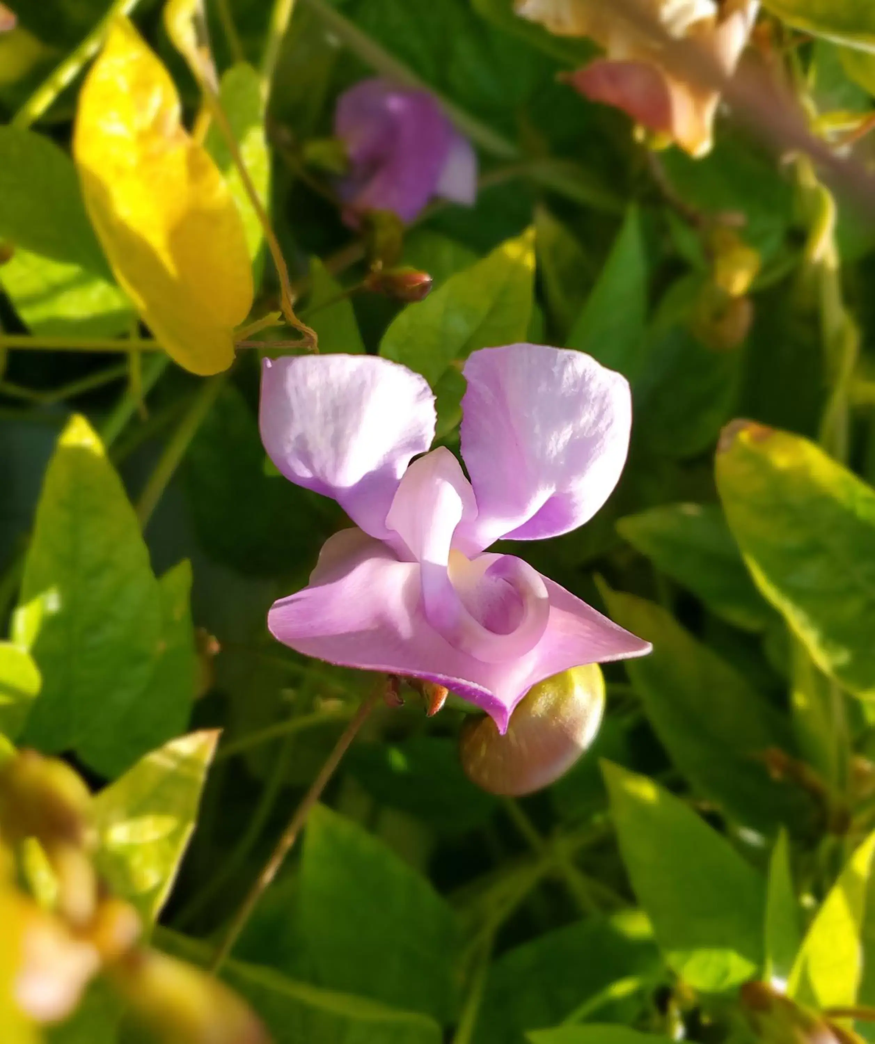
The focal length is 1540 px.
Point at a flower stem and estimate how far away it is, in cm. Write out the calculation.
Pixel: (293, 827)
Edge pixels: (212, 971), (381, 679)
Span in the image = sqrt((381 - 212)^2 + (971 - 679)^2) = 337 px
True span: about 3.9 cm
Distance = focal length * true span / span in the image = 1540 * 3.9 / 337 = 17.8 cm
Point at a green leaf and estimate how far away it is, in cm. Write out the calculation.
Pixel: (99, 617)
Edge pixels: (74, 417), (121, 770)
Span in the image = sqrt((121 - 74)^2 + (770 - 417)^2) = 356 px
True span: about 4.2 cm
Distance = focal length * true span / span in the image = 1540 * 4.2 / 356 = 18.2 cm
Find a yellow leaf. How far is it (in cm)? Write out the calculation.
Pixel: (161, 207)
Edge pixels: (108, 38), (217, 370)
Span in the image = sqrt((217 - 108)^2 + (370 - 38)^2) = 349 px
True span: about 3.8 cm
Distance = focal length * true span / span in the image = 1540 * 3.8 / 349 = 16.8 cm
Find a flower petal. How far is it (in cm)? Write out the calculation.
Pixel: (408, 643)
Edge pixels: (277, 602), (643, 653)
Span in the image = sqrt((643 - 277)^2 + (653 - 602)^2) = 370 px
True span: about 3.6 cm
Distance = focal length * true span / span in the image = 1540 * 3.6 / 370 = 15.0 cm
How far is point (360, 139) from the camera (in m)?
0.237
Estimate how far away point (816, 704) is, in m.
0.219
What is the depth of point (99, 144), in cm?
16.6
